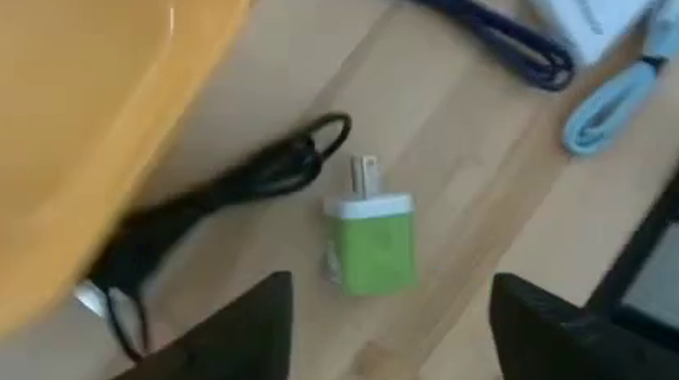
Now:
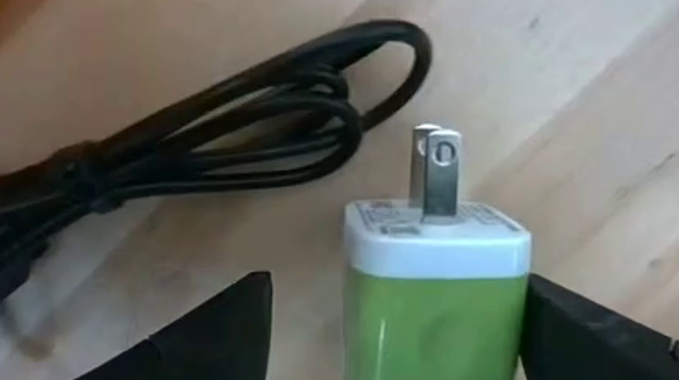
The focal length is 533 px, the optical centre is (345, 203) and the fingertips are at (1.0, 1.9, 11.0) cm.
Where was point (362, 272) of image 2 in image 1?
[343, 218]
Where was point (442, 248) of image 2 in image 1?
[376, 204]
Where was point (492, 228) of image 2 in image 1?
[396, 194]
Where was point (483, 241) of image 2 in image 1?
[392, 199]
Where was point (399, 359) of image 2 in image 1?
[363, 254]
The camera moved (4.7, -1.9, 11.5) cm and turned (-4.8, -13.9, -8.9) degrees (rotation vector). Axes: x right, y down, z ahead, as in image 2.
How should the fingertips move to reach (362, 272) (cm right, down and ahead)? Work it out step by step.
Match in image 1: (343, 218)
Lens distortion: small
Without the rotation = (343, 218) rotated by (4.8, 13.9, 8.9) degrees = (476, 183)
Parallax in x = 476 − 362 = 114 px
Pixels from centre = 476 − 345 = 131 px
Depth = (focal length × move right − pixels from centre × move ahead) ÷ parallax = (533 × 4.7 − 131 × 11.5) ÷ 114 = (2505.1 − 1506.5) ÷ 114 = 998.6 ÷ 114 = 8.8 cm
Right of the camera = (x − centre x) × depth ÷ focal length = (362 − 345) × 8.8 ÷ 533 = 0.3 cm
Down from the camera = (y − centre y) × depth ÷ focal length = (272 − 203) × 8.8 ÷ 533 = 1.1 cm
Offset = (right, down, depth) − fingertips = (0.3, 1.1, 8.8) − (1.0, 1.9, 11.0) = (-0.7, -0.8, -2.2) cm
Between the fingers? maybe
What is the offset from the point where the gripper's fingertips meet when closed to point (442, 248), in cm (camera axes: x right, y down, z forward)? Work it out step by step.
Match in image 1: (376, 204)
Lens distortion: small
Without the rotation = (376, 204) rotated by (4.8, 13.9, 8.9) degrees = (513, 174)
Parallax in y = 174 − 248 = -74 px
Pixels from centre = 174 − 203 = -29 px
Depth = (focal length × move down − pixels from centre × move ahead) ÷ parallax = (533 × (-1.9) − (-29) × 11.5) ÷ (-74) = (-1012.7 − (-333.5)) ÷ (-74) = -679.2 ÷ (-74) = 9.2 cm
Right of the camera = (x − centre x) × depth ÷ focal length = (442 − 345) × 9.2 ÷ 533 = 1.7 cm
Down from the camera = (y − centre y) × depth ÷ focal length = (248 − 203) × 9.2 ÷ 533 = 0.8 cm
Offset = (right, down, depth) − fingertips = (1.7, 0.8, 9.2) − (1.0, 1.9, 11.0) = (0.7, -1.1, -1.8) cm
Between the fingers? maybe
